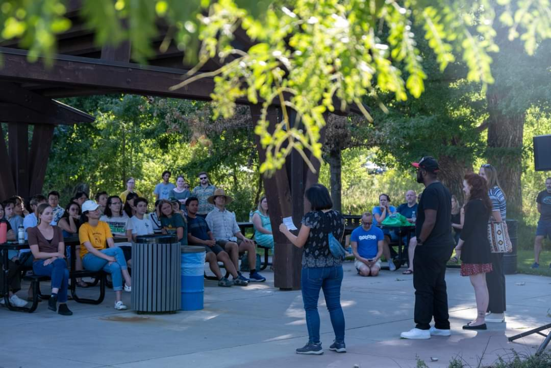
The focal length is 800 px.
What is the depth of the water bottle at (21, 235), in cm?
1051.6
